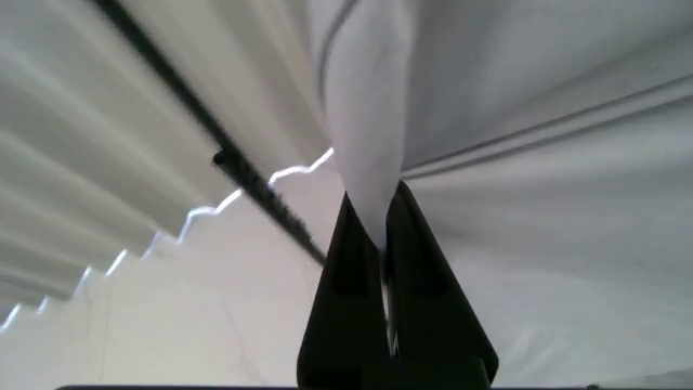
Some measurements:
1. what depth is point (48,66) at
825mm.
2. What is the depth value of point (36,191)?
1029mm.
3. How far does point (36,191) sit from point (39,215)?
102mm.
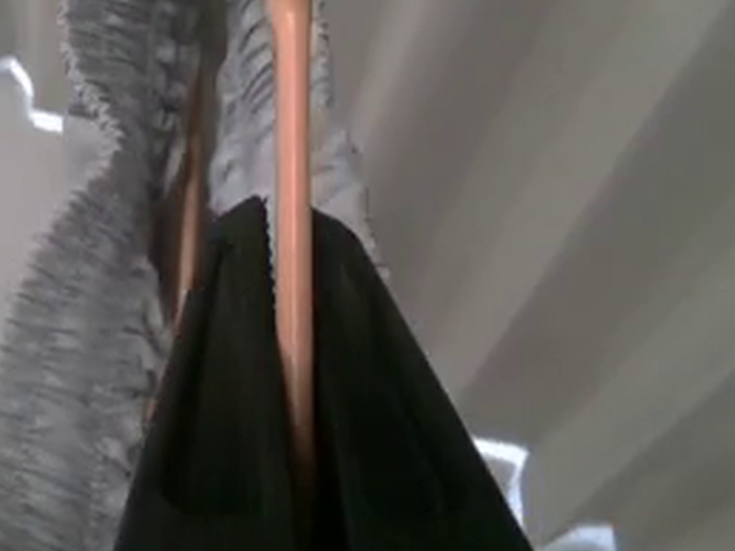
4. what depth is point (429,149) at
1045mm.
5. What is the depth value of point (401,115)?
1033mm.
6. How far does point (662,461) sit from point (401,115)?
488mm.
